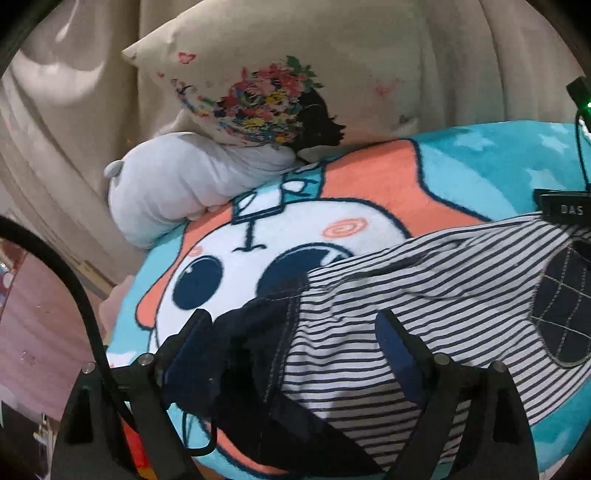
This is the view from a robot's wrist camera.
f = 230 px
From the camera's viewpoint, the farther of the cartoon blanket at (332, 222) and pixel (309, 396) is the cartoon blanket at (332, 222).
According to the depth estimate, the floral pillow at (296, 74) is 190 mm from the camera.
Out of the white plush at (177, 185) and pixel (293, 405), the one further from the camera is the white plush at (177, 185).
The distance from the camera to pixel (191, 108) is 256 mm.
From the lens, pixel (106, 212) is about 497 mm away.
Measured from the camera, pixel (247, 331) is 143 mm away.
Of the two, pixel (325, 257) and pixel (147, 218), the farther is pixel (147, 218).
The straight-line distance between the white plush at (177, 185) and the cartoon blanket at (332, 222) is 261 mm.
